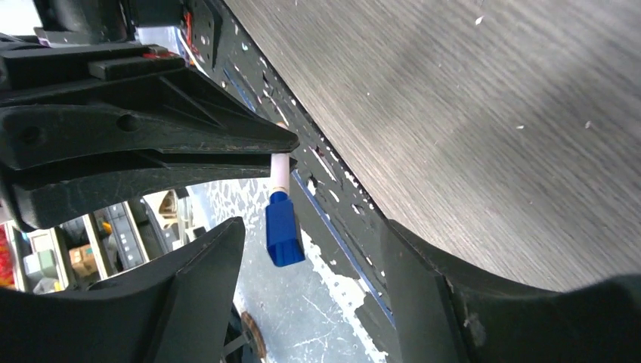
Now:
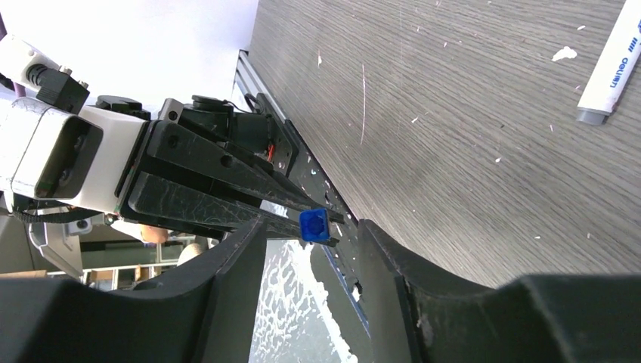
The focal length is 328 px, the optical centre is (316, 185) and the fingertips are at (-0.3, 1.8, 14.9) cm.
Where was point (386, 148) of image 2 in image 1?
[328, 9]
